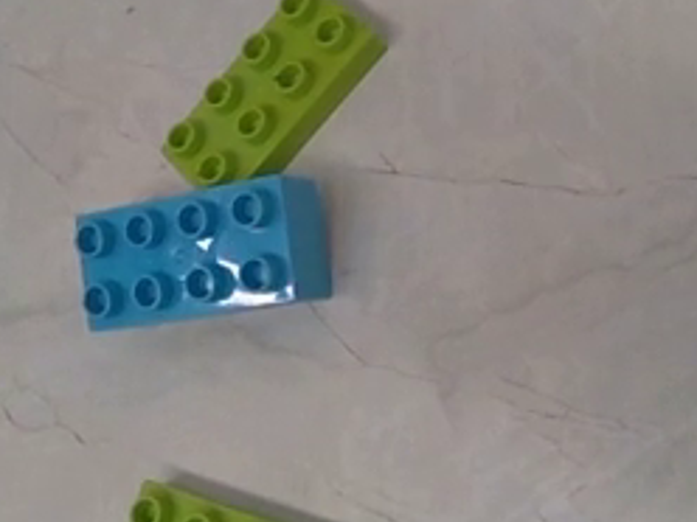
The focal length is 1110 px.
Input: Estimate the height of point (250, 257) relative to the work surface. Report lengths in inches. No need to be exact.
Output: 1 inch.
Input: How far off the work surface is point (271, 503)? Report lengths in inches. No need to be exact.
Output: 0 inches.
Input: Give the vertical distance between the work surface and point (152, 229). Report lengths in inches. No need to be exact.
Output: 1 inch.
